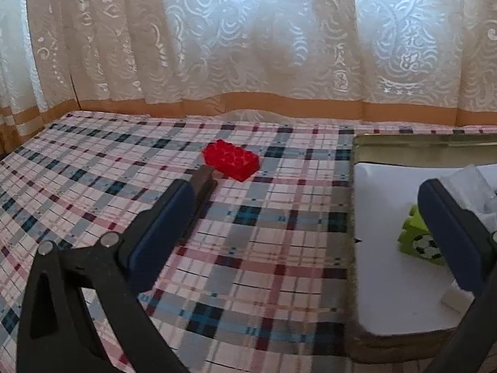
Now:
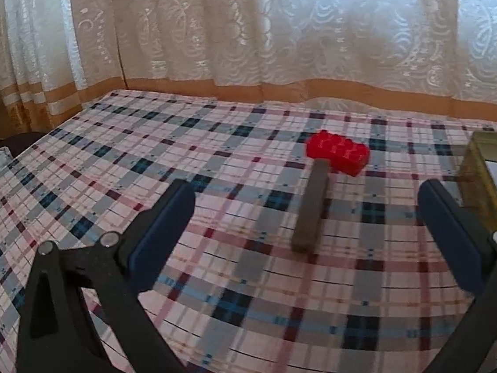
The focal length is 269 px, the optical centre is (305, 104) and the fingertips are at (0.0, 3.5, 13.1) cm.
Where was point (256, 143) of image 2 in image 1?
[168, 153]
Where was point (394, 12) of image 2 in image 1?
[289, 22]
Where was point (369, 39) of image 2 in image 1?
[271, 50]
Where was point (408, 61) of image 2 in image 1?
[309, 69]
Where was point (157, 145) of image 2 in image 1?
[92, 158]
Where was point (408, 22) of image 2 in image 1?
[303, 30]
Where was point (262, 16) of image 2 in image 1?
[174, 38]
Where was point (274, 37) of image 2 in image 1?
[186, 57]
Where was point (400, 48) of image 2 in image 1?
[298, 57]
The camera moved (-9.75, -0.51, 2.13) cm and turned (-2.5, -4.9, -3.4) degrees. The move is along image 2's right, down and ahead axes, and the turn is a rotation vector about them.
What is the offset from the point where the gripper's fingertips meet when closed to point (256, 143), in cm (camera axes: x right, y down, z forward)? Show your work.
Same point in image 1: (168, 153)
Lens distortion: too large to triangulate
Estimated depth ~ 31.3 cm
Right of the camera = (x - centre x) * depth / focal length = (256 - 305) * 31.3 / 269 = -5.7 cm
Down from the camera = (y - centre y) * depth / focal length = (143 - 104) * 31.3 / 269 = 4.5 cm
Offset = (right, down, depth) - fingertips = (-5.7, 4.5, 31.3) - (0.0, 3.5, 13.1) = (-5.7, 1.0, 18.2) cm
Between the fingers? no
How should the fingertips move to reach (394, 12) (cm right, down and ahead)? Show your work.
Same point in image 1: (289, 22)
Lens distortion: too large to triangulate
Estimated depth ~ 31.5 cm
Right of the camera ~ 11.3 cm
Down from the camera ~ -11.7 cm
Offset = (right, down, depth) - fingertips = (11.3, -11.7, 31.5) - (0.0, 3.5, 13.1) = (11.3, -15.2, 18.4) cm
Between the fingers? no
